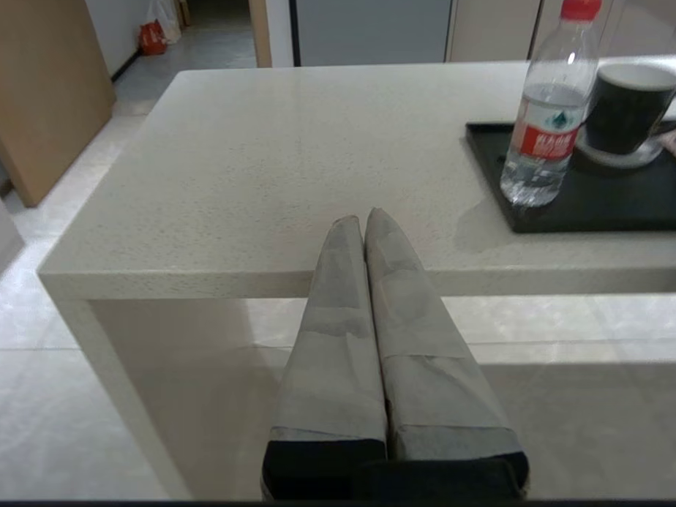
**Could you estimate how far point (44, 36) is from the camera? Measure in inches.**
88.5 inches, roughly.

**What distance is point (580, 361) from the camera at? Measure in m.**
Roughly 1.433 meters from the viewpoint.

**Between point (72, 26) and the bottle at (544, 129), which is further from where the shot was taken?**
point (72, 26)

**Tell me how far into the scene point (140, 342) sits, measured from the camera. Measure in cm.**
It's roughly 62.6 centimeters from the lens.

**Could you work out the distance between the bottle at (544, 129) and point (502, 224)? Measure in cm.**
That's roughly 10.7 centimeters.

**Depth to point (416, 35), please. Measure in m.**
Roughly 2.027 meters from the viewpoint.

